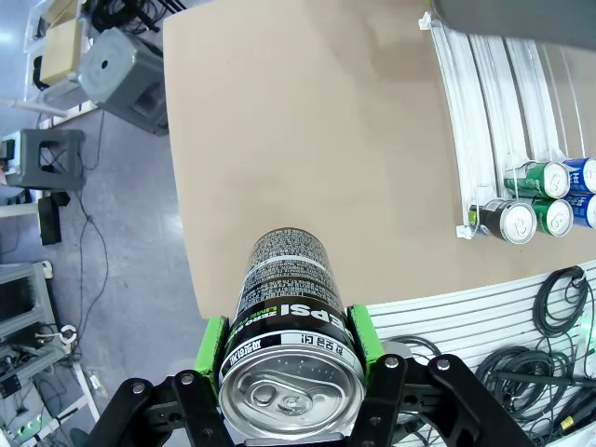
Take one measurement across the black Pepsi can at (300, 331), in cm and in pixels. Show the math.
Real size ≈ 4.8 cm
Opposite edges: (226, 341), (346, 326)
Apparent size = √((346 − 226)² + (341 − 326)²) = 121 px
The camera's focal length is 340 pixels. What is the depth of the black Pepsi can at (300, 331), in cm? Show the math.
Depth = focal length × real size / apparent size = 340 × 4.8 / 121 = 13.5 cm
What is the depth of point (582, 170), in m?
0.354
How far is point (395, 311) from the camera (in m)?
0.698
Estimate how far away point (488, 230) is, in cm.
42.7
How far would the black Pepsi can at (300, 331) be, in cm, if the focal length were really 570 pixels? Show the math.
Depth = focal length × real size / apparent size = 570 × 4.8 / 121 = 22.6 cm
